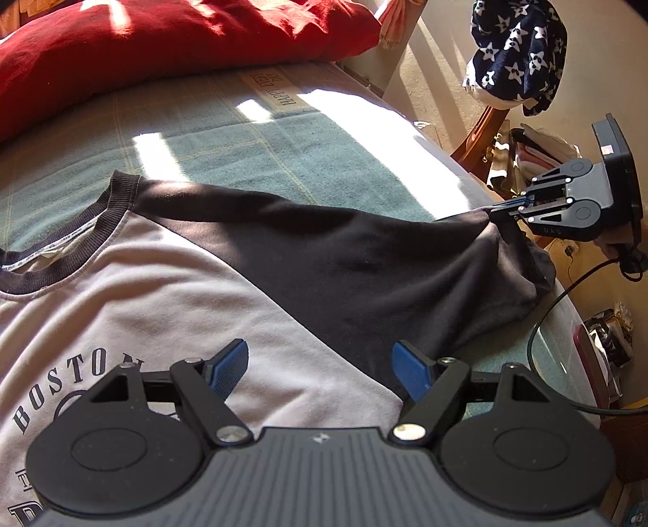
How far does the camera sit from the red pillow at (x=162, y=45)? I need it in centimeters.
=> 29.7 cm
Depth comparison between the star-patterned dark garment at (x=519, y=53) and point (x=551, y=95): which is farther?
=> point (x=551, y=95)
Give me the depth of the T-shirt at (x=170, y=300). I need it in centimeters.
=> 19.2 cm
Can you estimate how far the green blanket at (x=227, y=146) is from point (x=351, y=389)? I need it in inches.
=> 11.1 in
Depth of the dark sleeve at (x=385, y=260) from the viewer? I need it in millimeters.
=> 273 mm
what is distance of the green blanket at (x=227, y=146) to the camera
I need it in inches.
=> 12.2 in
